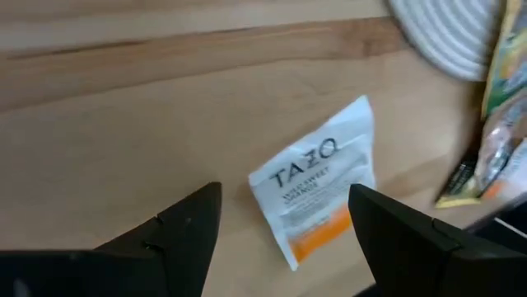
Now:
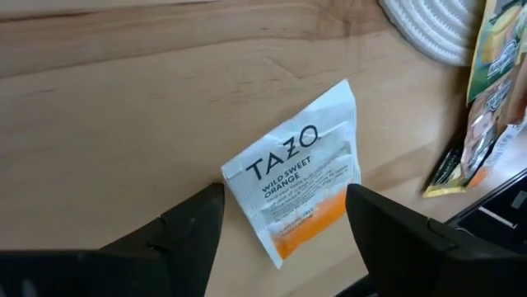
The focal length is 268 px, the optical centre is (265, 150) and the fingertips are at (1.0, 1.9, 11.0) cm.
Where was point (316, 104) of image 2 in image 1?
[337, 119]
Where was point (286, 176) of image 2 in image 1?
[305, 185]
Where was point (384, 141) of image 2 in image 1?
[399, 153]
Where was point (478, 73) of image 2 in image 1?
[495, 88]
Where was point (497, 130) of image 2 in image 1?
[514, 143]
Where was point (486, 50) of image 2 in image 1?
[502, 67]
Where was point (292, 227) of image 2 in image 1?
[308, 232]
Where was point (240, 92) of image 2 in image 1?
[269, 108]
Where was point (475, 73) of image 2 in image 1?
[492, 88]
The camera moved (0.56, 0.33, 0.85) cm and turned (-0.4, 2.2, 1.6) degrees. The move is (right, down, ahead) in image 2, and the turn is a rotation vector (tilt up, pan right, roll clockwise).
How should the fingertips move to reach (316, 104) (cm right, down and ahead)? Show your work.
Same point in image 1: (337, 119)
Lens distortion: small, but the parallax is too slight for a reliable depth
Depth ~ 11.1 cm
Right of the camera = (x - centre x) * depth / focal length = (316 - 265) * 11.1 / 268 = 2.1 cm
Down from the camera = (y - centre y) * depth / focal length = (104 - 150) * 11.1 / 268 = -1.9 cm
From the fingertips = (right, down, depth) - fingertips = (2.1, -1.9, 11.1) - (1.0, 1.9, 11.0) = (1.1, -3.8, 0.1) cm
Between the fingers? no
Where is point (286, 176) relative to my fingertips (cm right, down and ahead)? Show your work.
Same point in image 1: (305, 185)
Lens distortion: small
Without the rotation = (305, 185) rotated by (0.4, -2.2, -1.6) degrees = (295, 182)
Parallax in x = 295 - 286 = 9 px, too small to triangulate
Depth ~ 12.1 cm
Right of the camera = (x - centre x) * depth / focal length = (286 - 265) * 12.1 / 268 = 0.9 cm
Down from the camera = (y - centre y) * depth / focal length = (176 - 150) * 12.1 / 268 = 1.2 cm
From the fingertips = (right, down, depth) - fingertips = (0.9, 1.2, 12.1) - (1.0, 1.9, 11.0) = (-0.1, -0.7, 1.1) cm
Between the fingers? maybe
